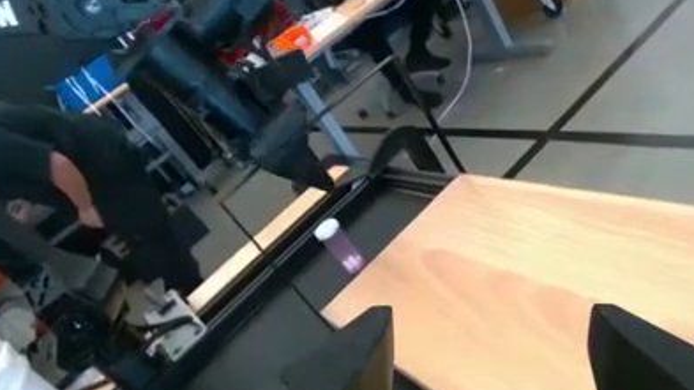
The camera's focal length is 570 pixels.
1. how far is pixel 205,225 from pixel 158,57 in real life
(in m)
3.382 m
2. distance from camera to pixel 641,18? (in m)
2.706 m
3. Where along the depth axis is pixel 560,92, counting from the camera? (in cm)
260.1 cm
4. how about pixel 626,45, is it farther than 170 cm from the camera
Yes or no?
Yes
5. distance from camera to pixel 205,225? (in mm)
3810 mm
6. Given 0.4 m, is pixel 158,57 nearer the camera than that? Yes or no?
No
